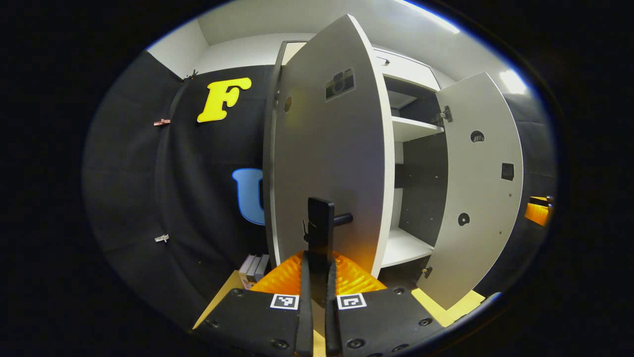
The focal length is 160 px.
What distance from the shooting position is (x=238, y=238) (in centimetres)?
20.0

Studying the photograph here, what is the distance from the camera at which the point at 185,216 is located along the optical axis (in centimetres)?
19.0

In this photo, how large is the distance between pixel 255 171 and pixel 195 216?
137 mm

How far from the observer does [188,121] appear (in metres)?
0.18

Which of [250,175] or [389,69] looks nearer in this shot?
[389,69]

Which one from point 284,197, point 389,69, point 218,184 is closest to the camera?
point 389,69

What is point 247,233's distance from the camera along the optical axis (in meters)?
0.20

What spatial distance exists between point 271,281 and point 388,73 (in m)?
0.19

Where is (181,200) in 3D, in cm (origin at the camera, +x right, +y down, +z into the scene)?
(-21.9, 3.6, 18.8)

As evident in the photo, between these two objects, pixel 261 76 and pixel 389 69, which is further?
pixel 261 76

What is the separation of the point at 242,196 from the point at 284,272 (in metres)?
0.14

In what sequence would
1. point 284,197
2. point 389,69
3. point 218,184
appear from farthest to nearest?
point 218,184 > point 284,197 > point 389,69

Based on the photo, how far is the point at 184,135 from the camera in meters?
0.18

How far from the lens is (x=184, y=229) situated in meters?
0.19

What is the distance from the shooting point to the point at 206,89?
0.18 meters

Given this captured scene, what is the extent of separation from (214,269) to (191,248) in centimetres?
6.0

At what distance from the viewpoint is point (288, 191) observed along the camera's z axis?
0.16m

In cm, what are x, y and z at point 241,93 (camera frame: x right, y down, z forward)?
(-11.0, -14.7, 18.3)

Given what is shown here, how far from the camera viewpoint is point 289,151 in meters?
0.15

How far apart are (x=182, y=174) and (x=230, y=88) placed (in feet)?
0.56

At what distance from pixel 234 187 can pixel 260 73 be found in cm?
20.2

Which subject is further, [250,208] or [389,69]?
[250,208]

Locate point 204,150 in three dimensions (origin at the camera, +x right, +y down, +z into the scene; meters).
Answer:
(-0.164, -0.050, 0.186)
